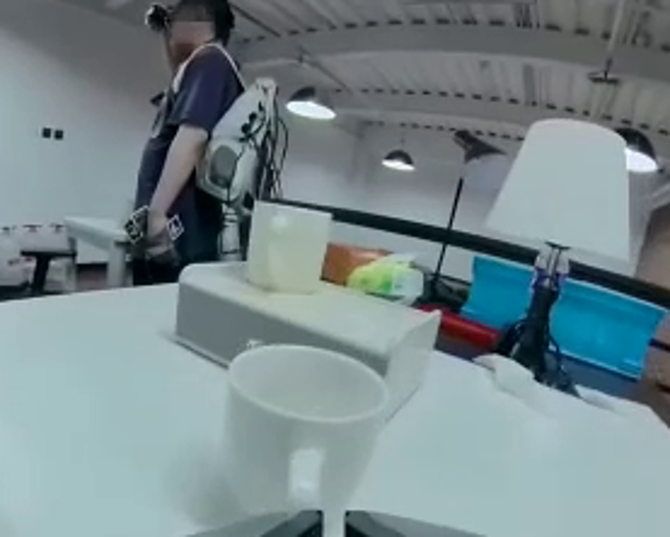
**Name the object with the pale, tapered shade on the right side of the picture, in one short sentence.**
It is a table lamp with a white shade and a dark base.

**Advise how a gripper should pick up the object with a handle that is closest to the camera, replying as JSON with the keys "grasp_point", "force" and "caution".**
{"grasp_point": "the handle or the rim", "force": "gentle but firm", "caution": "keep it upright in case there is something inside, and avoid knocking the box behind it"}

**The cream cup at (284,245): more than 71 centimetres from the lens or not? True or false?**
False

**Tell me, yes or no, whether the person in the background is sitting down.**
No, they are standing.

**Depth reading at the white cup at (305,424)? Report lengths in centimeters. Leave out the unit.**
13.3

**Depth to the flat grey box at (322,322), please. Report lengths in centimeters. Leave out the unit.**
29.3

